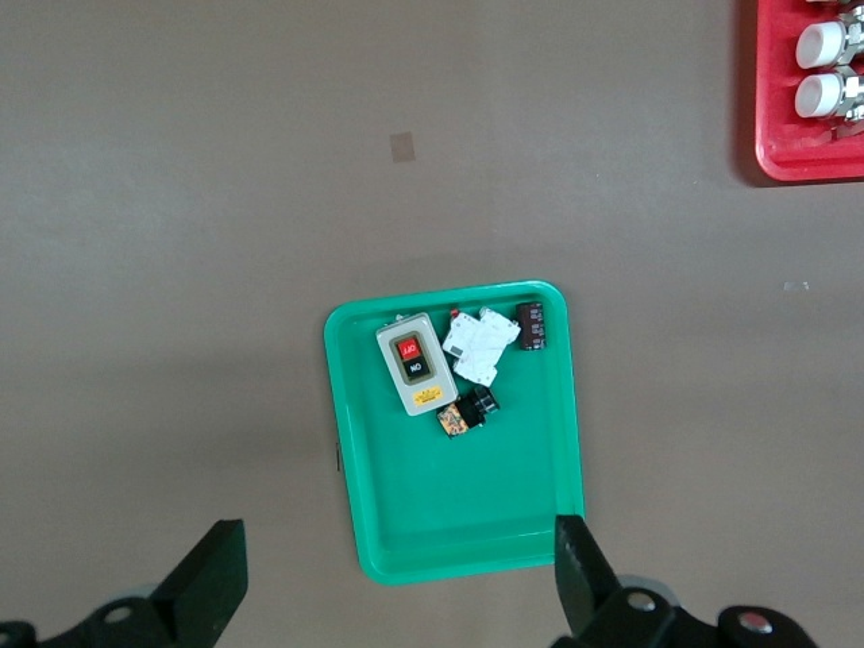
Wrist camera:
the green tray at column 446, row 506 depth: 62.3 cm
the green tray at column 446, row 506 physical width: 26.4 cm
